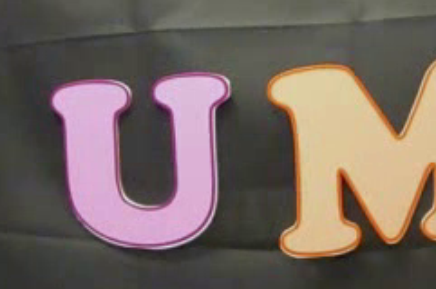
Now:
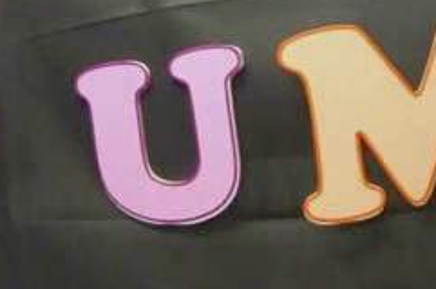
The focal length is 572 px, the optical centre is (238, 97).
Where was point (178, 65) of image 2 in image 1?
[162, 90]
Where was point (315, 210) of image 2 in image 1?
[290, 242]
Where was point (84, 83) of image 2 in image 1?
[60, 99]
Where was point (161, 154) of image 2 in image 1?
[137, 177]
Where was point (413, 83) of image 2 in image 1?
[396, 126]
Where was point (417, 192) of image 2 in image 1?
[391, 230]
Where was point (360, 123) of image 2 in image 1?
[342, 161]
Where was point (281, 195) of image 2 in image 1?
[256, 226]
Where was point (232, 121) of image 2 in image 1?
[213, 150]
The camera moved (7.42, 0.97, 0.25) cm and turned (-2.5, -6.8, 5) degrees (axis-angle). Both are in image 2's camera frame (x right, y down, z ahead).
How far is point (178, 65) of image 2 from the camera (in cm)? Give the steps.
In image 1: (162, 90)
Lens distortion: too large to triangulate
Estimated depth ≈ 84.8 cm
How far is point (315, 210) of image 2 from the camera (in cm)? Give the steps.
In image 1: (290, 242)
Lens distortion: too large to triangulate
Estimated depth ≈ 75.2 cm
